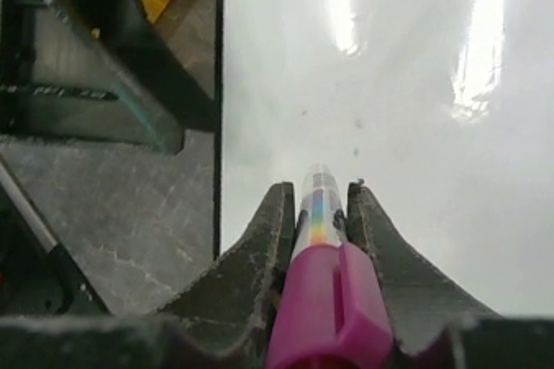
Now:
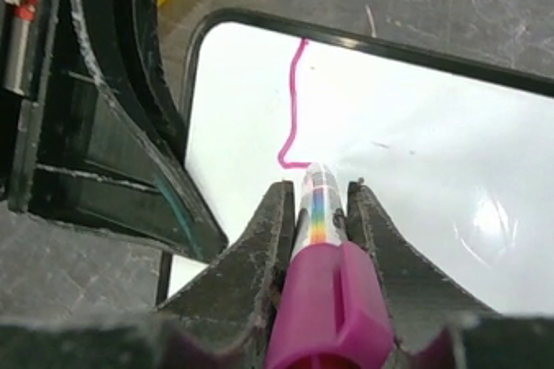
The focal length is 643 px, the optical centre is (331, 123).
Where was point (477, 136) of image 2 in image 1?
[439, 10]
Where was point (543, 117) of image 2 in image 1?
out of view
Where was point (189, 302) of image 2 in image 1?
on the gripper
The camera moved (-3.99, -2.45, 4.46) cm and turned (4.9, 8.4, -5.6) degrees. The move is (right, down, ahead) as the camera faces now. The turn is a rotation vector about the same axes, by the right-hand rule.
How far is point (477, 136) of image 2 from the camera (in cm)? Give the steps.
Same point in image 1: (439, 10)
Lens distortion: small
With the camera's turn undone = (439, 10) rotated by (-4.9, -8.4, 5.6) degrees = (351, 73)
Shift in x = 351 - 477 = -126 px
Pixels from centre = 351 - 331 = 20 px
Depth = (focal length * move right - pixels from centre * move ahead) / shift = (643 * (-3.99) - 20 * 4.46) / (-126) = (-2565.57 - 89.2) / (-126) = -2654.77 / (-126) = 21.1 cm
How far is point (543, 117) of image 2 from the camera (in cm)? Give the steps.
Same point in image 1: out of view, so can't triangulate
Depth by eye: about 20.1 cm
